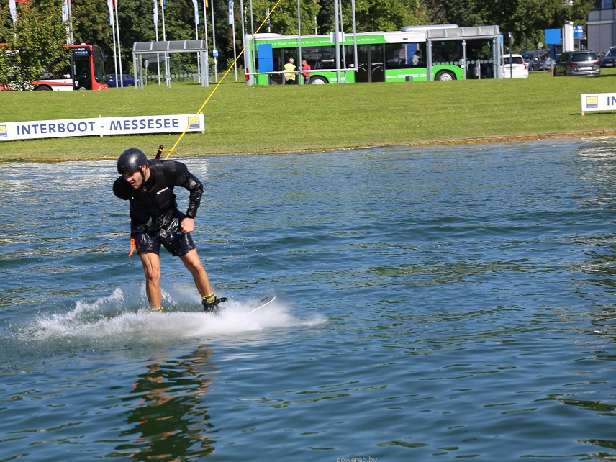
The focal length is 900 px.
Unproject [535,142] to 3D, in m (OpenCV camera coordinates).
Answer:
(8.01, -3.14, 32.16)

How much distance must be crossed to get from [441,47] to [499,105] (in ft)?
52.4

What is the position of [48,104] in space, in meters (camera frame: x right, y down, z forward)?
(-12.37, -6.02, 42.87)

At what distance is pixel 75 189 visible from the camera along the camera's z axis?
23.8m

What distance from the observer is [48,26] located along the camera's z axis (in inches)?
1954

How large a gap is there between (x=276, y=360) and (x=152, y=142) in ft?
87.6

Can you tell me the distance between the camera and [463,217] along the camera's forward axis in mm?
17081

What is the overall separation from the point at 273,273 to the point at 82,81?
1898 inches

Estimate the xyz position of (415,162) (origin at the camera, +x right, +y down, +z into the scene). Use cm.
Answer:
(324, -205, 2733)

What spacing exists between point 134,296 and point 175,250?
156 cm

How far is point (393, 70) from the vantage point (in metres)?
55.8

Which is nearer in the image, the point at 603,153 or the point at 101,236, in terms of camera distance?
the point at 101,236

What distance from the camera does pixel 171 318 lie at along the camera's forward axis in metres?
10.4

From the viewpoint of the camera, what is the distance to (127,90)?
47.9 meters

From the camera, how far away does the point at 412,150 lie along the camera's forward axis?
3171cm

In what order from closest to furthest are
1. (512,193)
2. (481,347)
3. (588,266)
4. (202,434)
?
(202,434)
(481,347)
(588,266)
(512,193)

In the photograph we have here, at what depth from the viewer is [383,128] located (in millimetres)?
36979

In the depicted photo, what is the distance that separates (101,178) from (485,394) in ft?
65.5

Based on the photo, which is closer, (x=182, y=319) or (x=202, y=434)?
(x=202, y=434)

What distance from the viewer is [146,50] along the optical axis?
52.6 metres

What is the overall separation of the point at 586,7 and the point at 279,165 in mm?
49695

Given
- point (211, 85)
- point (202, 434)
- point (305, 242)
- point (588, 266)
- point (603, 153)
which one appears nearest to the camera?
point (202, 434)

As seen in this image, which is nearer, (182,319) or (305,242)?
(182,319)
